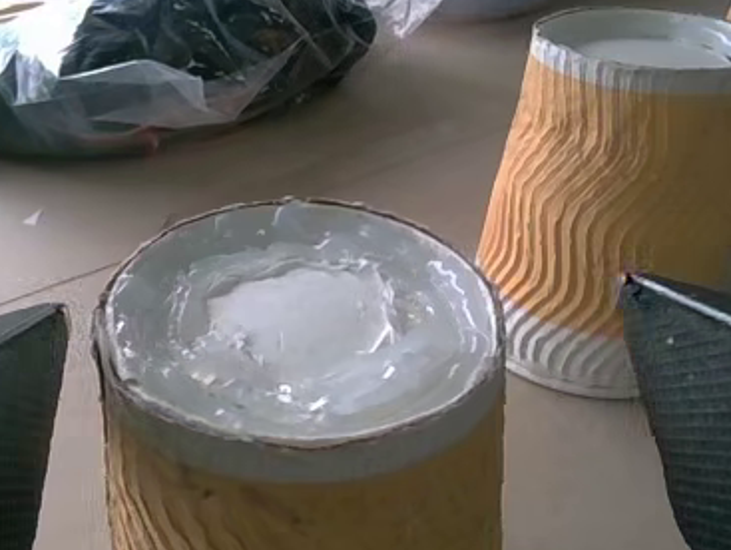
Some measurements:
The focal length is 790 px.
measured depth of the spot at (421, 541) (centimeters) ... 9.4
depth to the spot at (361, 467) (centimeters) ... 8.6
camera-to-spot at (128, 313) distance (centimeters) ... 9.7
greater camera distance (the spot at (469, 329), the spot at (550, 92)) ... spot at (550, 92)
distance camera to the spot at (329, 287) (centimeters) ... 10.4
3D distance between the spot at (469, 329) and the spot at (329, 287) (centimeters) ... 1.9
